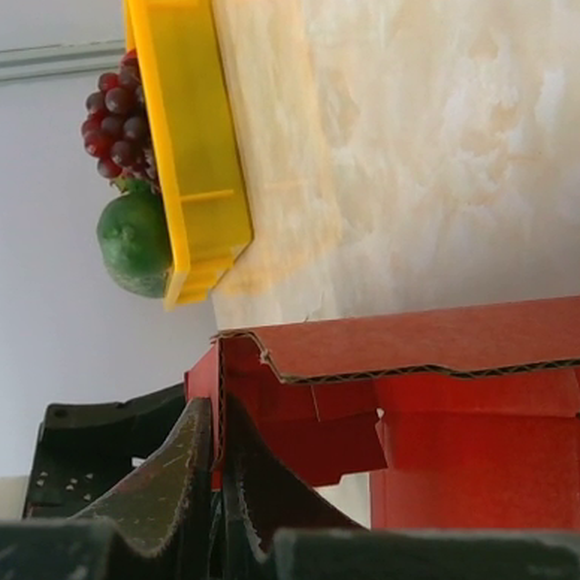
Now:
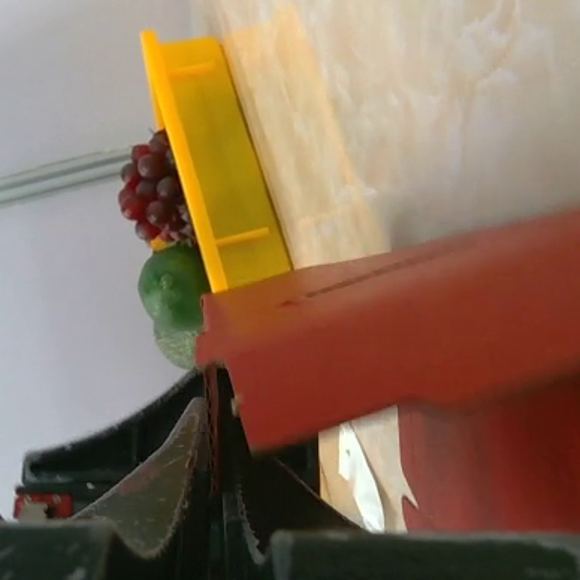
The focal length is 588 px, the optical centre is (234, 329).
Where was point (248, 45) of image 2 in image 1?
[238, 0]
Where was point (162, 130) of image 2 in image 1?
[133, 57]
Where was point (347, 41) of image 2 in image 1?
[345, 76]
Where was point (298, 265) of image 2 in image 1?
[259, 234]
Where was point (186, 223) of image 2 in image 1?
[150, 166]
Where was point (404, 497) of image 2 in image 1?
hidden
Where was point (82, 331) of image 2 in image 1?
[27, 238]
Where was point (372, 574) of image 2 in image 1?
on the gripper
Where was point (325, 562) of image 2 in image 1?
on the gripper
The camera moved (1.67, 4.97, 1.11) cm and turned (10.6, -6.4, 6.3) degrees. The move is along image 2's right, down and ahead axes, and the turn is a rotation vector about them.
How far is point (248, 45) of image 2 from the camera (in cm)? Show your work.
In image 1: (238, 0)
Lens distortion: small
With the camera's turn undone = (238, 0) rotated by (-10.6, 6.4, -6.3) degrees = (273, 128)
Shift in y = 128 - 45 = 83 px
Pixels from centre = 128 - 329 = -201 px
Depth = (focal length * move down - pixels from centre * move ahead) / shift = (588 * 4.97 - (-201) * 1.11) / 83 = (2922.36 - (-223.11)) / 83 = 3145.47 / 83 = 37.9 cm
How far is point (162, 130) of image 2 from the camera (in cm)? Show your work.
In image 1: (133, 57)
Lens distortion: small
With the camera's turn undone = (133, 57) rotated by (-10.6, 6.4, -6.3) degrees = (183, 191)
Shift in y = 191 - 130 = 61 px
Pixels from centre = 191 - 329 = -138 px
Depth = (focal length * move down - pixels from centre * move ahead) / shift = (588 * 4.97 - (-138) * 1.11) / 61 = (2922.36 - (-153.18)) / 61 = 3075.54 / 61 = 50.4 cm
